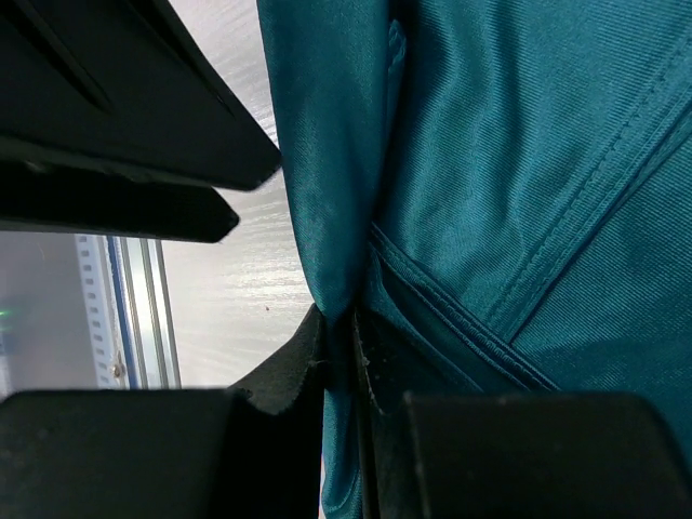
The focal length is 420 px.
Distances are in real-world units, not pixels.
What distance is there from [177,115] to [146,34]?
1.8 centimetres

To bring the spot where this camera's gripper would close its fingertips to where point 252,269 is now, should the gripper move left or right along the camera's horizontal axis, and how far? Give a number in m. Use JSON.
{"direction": "left", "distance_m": 0.040}

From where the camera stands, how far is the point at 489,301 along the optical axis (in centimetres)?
12.0

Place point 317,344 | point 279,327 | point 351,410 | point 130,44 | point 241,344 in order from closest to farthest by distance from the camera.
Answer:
1. point 130,44
2. point 317,344
3. point 351,410
4. point 279,327
5. point 241,344

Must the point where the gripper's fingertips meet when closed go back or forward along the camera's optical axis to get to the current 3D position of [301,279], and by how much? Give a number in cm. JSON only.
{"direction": "forward", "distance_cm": 2.3}

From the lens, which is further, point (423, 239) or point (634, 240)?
point (423, 239)

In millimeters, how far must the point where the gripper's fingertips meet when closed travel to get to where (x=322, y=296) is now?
19

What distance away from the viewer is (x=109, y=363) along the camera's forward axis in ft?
1.036

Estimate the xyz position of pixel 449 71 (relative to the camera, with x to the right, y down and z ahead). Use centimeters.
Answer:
(3.0, -5.4, 12.0)

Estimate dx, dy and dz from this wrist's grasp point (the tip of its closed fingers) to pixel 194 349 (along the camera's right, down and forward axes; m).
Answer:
(-0.082, 0.029, 0.088)

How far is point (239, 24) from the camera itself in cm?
17.6

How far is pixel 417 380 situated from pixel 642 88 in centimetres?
8.0

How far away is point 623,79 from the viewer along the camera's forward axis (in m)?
0.093

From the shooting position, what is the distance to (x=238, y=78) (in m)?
0.181

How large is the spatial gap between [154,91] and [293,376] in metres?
0.065

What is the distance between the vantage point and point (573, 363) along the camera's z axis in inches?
4.25

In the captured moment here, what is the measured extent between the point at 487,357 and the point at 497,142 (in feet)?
0.199

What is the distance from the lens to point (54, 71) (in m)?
0.076

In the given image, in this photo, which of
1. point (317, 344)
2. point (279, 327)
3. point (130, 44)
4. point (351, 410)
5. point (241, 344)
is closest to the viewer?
point (130, 44)

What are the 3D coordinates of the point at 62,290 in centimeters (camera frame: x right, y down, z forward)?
(-24.9, 2.6, 36.9)

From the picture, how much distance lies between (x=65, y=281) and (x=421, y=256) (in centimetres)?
35.0

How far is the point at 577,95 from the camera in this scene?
0.100 m

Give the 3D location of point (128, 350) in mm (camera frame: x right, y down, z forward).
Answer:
(-150, 63, 292)

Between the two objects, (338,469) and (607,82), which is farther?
(338,469)

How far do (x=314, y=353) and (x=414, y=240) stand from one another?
1.94 inches

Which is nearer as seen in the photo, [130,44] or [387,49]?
[130,44]

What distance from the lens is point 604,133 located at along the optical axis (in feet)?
0.318
